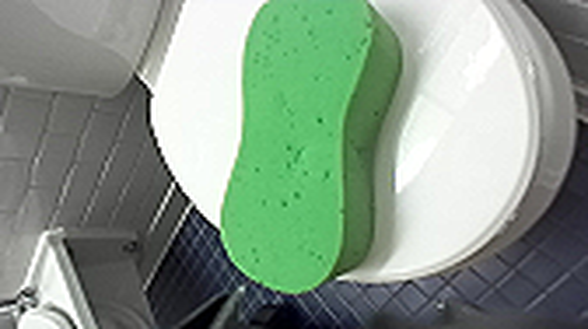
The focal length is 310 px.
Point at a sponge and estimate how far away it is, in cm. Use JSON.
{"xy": [302, 141], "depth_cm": 22.5}
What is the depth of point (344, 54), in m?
0.206
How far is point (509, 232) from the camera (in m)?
0.224
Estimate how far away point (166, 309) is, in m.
1.207
